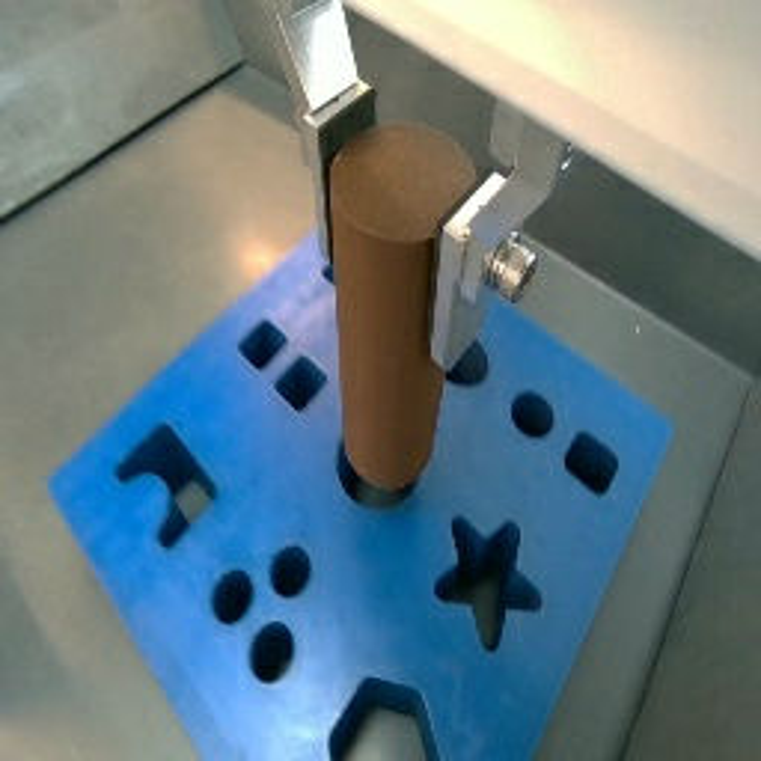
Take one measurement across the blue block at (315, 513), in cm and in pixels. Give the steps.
Real size ≈ 24.2 cm
Edge pixels: (110, 423), (583, 632)
Apparent size = √((583 − 110)² + (632 − 423)²) = 517 px
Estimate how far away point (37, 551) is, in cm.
26.9
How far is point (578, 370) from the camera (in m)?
0.26
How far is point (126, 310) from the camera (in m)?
0.36
